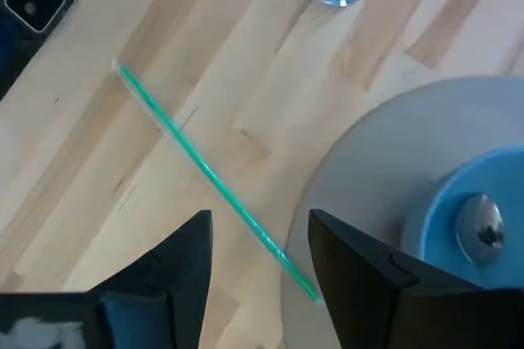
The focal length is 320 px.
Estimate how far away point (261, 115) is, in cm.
27.6
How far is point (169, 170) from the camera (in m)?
0.270
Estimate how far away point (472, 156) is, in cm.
27.3
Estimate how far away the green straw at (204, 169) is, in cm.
27.4
